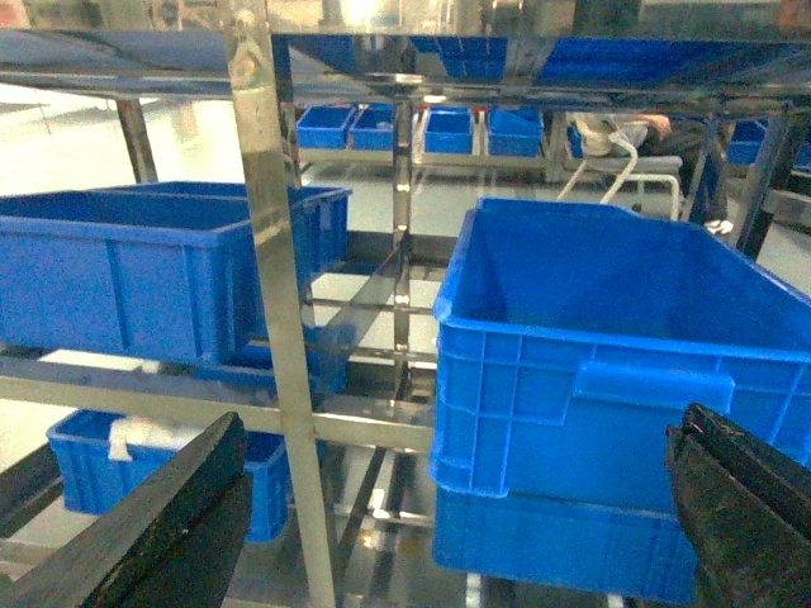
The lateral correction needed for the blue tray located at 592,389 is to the right.
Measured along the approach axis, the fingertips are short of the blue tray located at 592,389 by 8.2 in.
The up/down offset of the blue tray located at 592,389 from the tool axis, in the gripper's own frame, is 6.2 in down.
